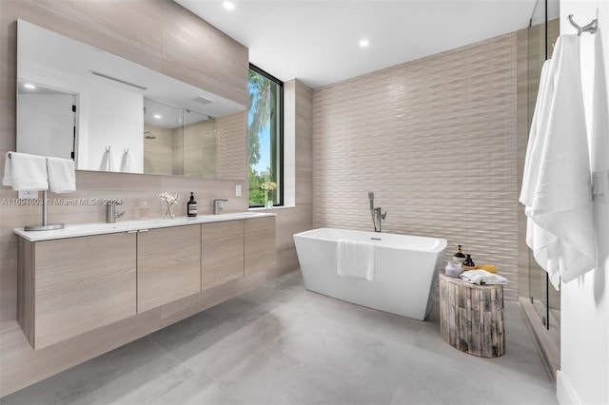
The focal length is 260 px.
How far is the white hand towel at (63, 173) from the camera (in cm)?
149.3
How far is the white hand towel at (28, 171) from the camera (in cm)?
136.7
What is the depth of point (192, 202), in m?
2.246
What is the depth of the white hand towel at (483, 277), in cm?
177.7
